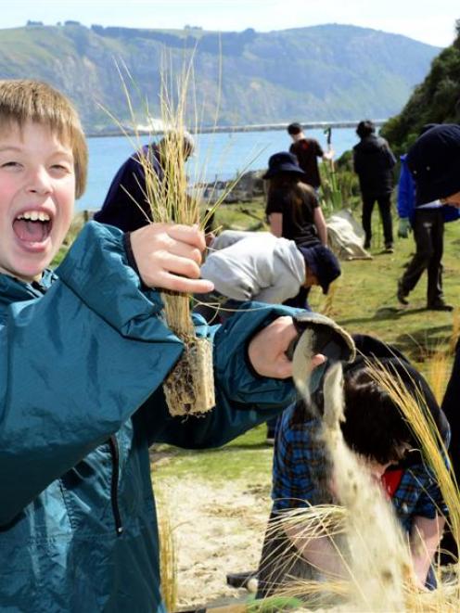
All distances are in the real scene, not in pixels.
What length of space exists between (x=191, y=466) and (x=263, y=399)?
350 cm

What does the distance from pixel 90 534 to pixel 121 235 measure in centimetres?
52

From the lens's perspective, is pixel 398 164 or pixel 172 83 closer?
pixel 172 83

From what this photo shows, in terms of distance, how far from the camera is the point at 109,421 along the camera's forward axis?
1127mm

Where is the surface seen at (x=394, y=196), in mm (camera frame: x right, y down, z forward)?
(2883, -1933, 15359)

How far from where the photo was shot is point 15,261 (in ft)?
4.83

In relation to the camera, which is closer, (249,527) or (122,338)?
(122,338)

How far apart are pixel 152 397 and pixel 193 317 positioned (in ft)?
0.57

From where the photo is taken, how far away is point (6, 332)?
1164mm

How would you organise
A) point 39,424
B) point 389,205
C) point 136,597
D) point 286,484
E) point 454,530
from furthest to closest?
1. point 389,205
2. point 286,484
3. point 454,530
4. point 136,597
5. point 39,424

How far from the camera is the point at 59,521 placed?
139 centimetres

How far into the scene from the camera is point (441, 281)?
9.21 m

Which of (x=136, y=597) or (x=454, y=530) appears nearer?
(x=136, y=597)

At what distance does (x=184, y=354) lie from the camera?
1.49 metres

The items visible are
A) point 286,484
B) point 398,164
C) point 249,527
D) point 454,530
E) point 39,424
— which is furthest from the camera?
point 398,164

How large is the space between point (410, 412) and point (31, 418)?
1.37 metres

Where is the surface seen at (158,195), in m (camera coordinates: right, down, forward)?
(-0.13, -0.19, 1.53)

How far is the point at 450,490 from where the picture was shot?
2082 millimetres

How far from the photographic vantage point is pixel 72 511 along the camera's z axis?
142 centimetres

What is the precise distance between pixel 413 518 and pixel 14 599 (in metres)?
1.81

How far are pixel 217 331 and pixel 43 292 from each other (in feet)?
1.07

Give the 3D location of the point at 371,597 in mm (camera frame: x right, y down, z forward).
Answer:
(261, 538, 1621)

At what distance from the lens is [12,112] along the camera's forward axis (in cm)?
148
